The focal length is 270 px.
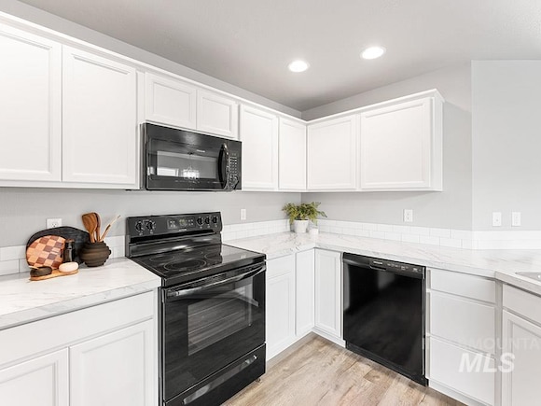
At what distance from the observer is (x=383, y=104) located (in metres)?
2.49

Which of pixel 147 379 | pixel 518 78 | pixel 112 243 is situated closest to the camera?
pixel 147 379

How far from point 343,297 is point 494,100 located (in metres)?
2.13

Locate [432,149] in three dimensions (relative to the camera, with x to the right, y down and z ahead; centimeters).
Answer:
(134, -44, 228)

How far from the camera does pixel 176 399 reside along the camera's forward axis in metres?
1.53

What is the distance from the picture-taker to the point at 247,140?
97.0 inches

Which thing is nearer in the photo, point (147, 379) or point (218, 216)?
point (147, 379)

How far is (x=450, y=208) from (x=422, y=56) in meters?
1.32

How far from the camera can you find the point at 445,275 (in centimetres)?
192

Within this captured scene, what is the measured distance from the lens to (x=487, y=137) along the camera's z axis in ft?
7.66

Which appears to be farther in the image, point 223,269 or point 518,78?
point 518,78

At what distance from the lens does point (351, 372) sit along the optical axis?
2.23 meters

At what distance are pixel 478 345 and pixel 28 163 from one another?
2.90m

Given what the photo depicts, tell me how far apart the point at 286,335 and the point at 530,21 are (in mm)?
2879

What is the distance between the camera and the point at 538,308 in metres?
1.48

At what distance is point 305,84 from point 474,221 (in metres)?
1.99

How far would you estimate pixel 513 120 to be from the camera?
2.31 metres

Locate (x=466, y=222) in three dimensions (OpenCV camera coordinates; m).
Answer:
(1.68, 0.17, 2.35)

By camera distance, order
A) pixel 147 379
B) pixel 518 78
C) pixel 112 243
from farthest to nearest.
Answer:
1. pixel 518 78
2. pixel 112 243
3. pixel 147 379

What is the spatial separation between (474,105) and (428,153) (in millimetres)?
598

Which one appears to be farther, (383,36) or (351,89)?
(351,89)

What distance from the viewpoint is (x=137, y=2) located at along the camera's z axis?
61.7 inches

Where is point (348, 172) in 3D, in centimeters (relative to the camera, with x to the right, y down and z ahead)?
(80, -32, 280)
